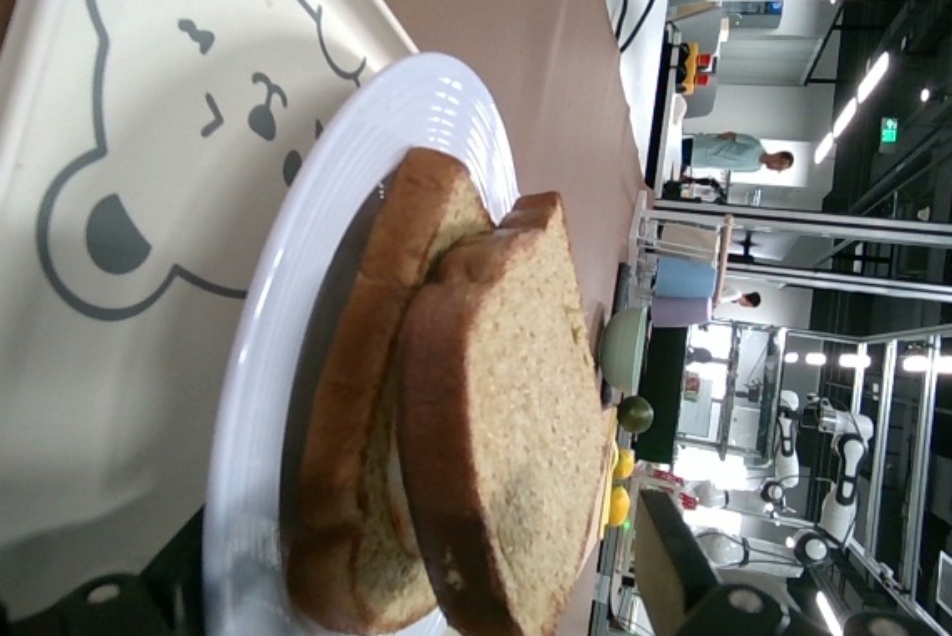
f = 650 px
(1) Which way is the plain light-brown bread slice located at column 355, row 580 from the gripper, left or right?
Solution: Left.
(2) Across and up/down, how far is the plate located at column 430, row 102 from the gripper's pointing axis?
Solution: Left: 0.6 cm, up: 11.2 cm.
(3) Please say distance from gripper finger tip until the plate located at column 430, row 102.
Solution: Approx. 11.9 cm.
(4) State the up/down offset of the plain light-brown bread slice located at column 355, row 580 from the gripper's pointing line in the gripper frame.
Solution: Down: 1.4 cm.
